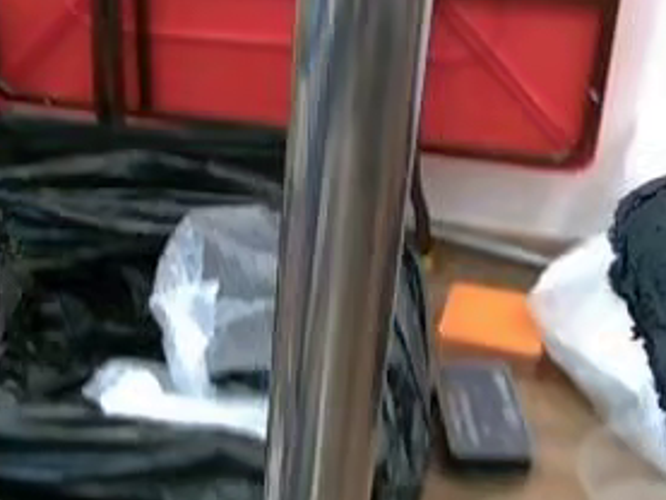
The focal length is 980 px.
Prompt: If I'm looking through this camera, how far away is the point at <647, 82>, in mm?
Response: 1255 millimetres

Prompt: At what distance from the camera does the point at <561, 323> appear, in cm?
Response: 118.1 centimetres

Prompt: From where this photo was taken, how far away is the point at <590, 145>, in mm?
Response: 1236 millimetres

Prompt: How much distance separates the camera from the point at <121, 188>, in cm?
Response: 100.4 centimetres

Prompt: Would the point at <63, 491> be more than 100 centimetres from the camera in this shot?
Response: no

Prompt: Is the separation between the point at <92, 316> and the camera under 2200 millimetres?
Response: yes

